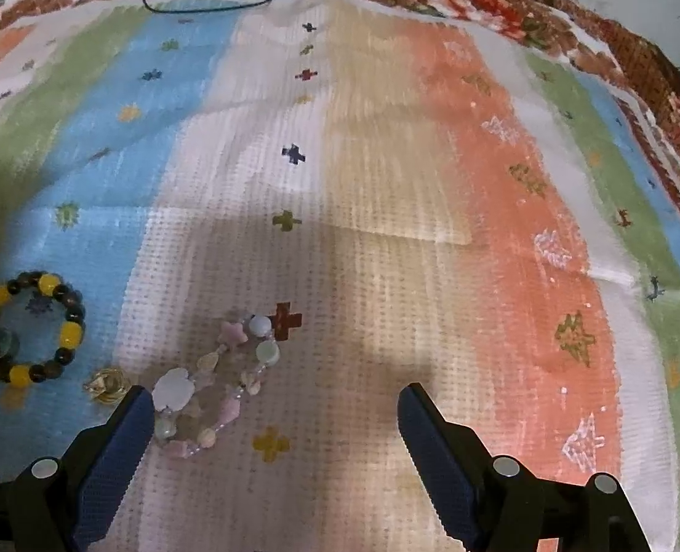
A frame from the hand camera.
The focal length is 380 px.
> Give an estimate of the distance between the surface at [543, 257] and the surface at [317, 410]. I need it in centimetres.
approx. 18.7 cm
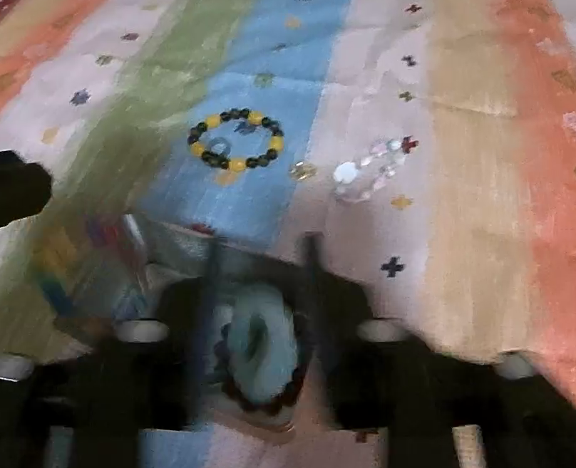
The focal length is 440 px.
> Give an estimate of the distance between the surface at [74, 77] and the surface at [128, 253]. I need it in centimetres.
approx. 25.8 cm
